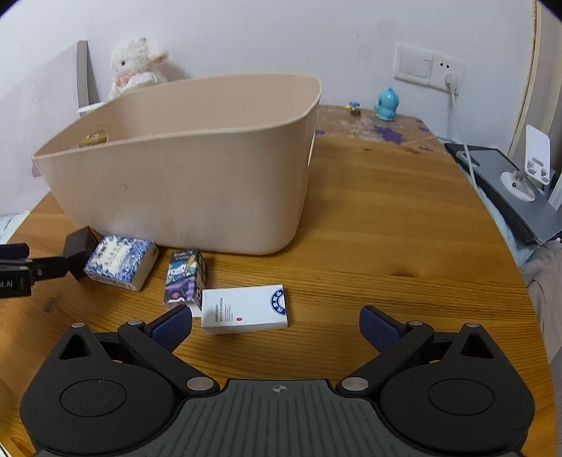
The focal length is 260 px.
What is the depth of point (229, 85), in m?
0.281
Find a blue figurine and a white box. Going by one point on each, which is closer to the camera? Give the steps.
Blue figurine: at (386, 105), depth ≈ 44.4 cm
White box: at (246, 309), depth ≈ 17.4 cm
Comparison: 17.4 < 44.4
Closer to the camera: white box
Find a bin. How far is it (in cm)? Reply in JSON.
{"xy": [193, 176], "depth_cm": 15.3}
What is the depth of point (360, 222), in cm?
25.4
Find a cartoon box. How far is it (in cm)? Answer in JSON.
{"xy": [184, 278], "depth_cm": 18.2}
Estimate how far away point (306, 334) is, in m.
0.176
